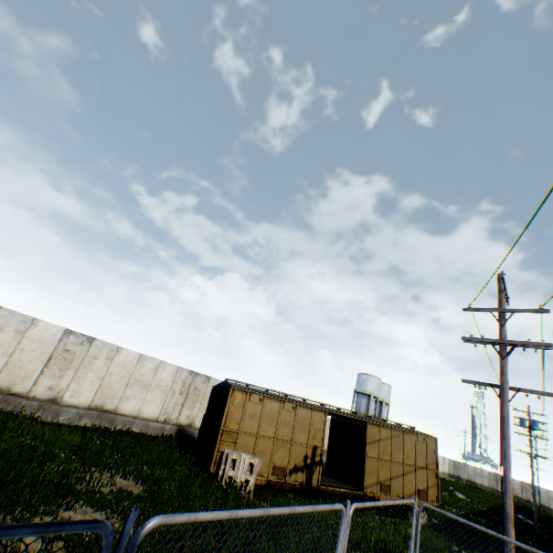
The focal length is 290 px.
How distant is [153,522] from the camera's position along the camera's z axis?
7.71 ft

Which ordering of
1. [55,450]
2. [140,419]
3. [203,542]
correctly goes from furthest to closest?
[140,419] > [55,450] > [203,542]

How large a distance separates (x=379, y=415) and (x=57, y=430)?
5429 cm

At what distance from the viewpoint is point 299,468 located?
13168mm

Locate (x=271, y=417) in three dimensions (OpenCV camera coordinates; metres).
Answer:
(-0.23, 6.36, 13.33)

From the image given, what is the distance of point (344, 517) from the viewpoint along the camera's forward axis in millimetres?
4527

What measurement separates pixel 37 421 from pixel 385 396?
54.9 m

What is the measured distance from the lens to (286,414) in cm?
1368

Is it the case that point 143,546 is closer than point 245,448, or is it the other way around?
point 143,546

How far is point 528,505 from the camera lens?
2019 inches

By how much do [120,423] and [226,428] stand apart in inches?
236

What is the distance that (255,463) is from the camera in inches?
473

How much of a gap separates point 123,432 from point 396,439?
13993mm

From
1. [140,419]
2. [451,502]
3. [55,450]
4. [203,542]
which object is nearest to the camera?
[203,542]

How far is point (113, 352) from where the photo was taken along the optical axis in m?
14.5

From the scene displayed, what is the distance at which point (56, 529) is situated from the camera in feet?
6.20

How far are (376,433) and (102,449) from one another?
12.6 meters

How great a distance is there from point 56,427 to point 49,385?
1893mm

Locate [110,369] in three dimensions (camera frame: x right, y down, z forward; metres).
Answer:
(-8.01, 4.51, 14.31)

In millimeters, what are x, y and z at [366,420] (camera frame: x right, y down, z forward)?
(4740, 7501, 15370)

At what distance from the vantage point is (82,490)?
793cm

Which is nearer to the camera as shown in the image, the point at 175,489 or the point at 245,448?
the point at 175,489

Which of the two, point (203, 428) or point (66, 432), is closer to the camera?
point (66, 432)
